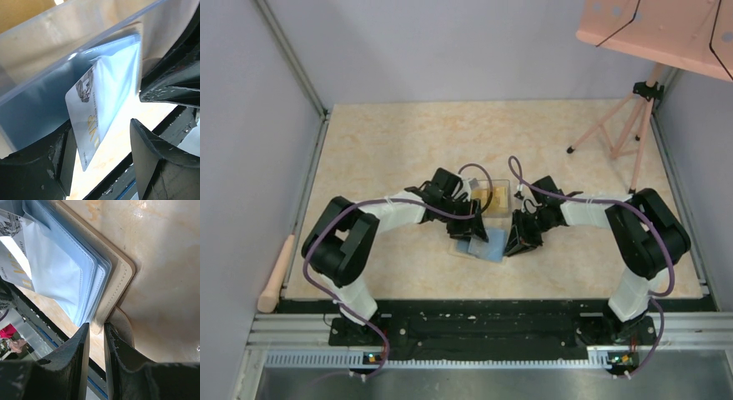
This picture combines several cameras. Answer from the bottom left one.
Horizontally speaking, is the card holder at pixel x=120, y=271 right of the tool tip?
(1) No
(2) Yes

2

